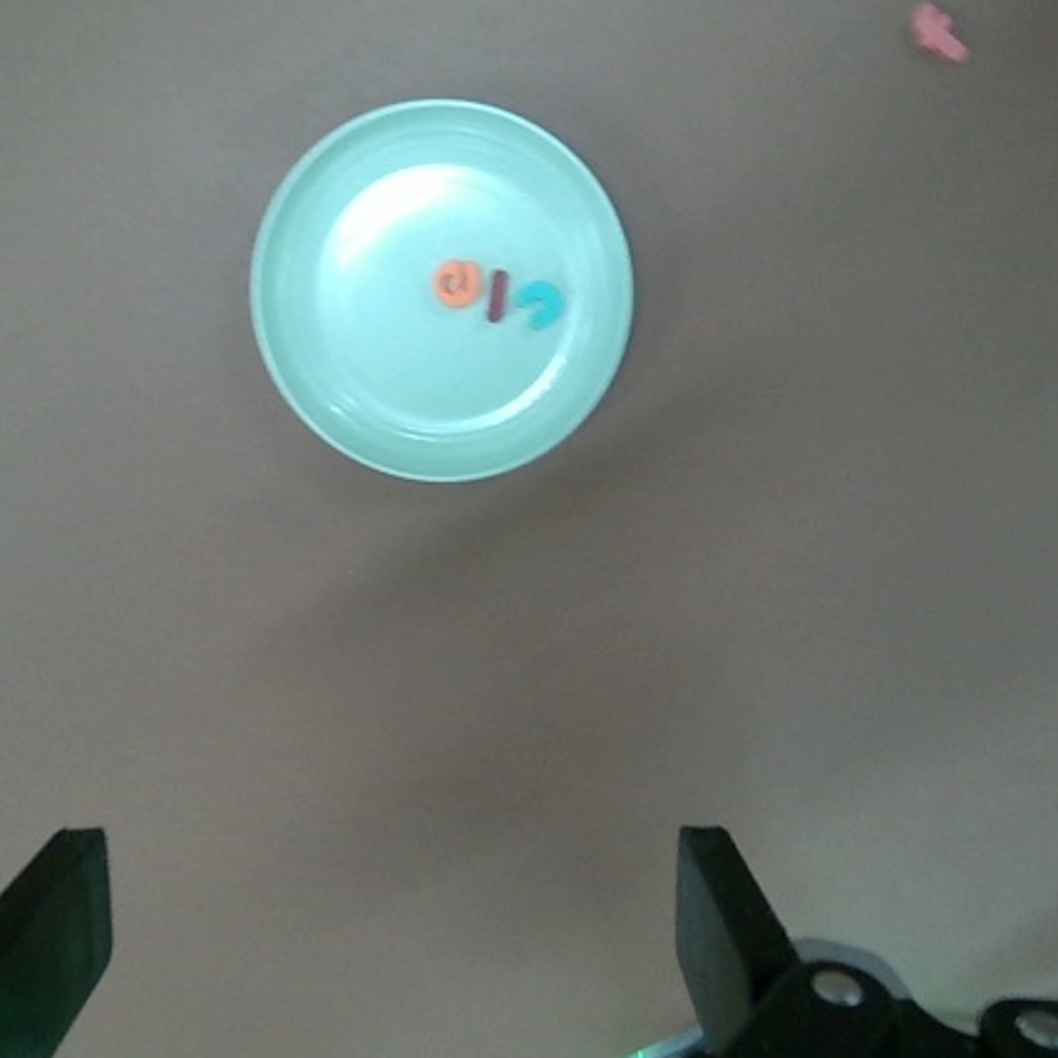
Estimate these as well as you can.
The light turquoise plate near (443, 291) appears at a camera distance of fifty-two centimetres.
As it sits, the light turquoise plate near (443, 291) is two centimetres tall.
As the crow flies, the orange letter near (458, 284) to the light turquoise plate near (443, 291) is one centimetre.
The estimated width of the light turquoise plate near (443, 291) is twenty centimetres.
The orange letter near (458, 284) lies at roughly fifty-two centimetres from the camera.
